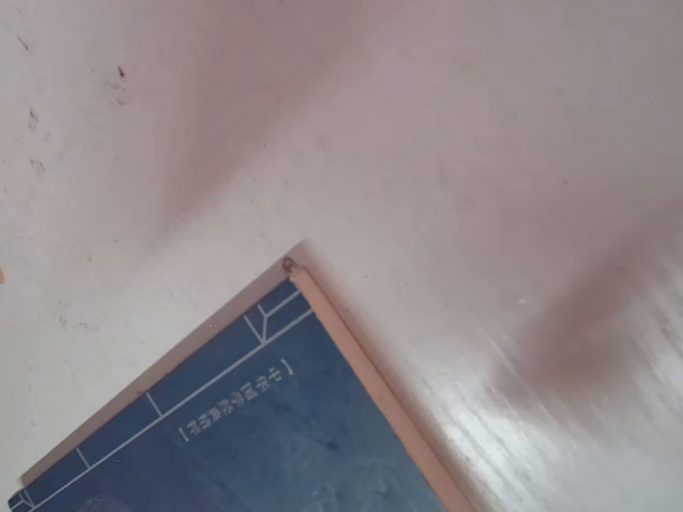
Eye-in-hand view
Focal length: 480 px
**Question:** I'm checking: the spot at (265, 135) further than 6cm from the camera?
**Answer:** yes

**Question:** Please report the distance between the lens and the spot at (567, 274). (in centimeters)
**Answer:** 11.6cm

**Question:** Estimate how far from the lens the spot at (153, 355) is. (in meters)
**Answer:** 0.157m

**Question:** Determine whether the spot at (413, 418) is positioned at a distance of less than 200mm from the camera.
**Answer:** yes

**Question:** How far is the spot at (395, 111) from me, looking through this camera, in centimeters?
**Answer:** 11.7cm

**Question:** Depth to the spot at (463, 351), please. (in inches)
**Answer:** 5.0in

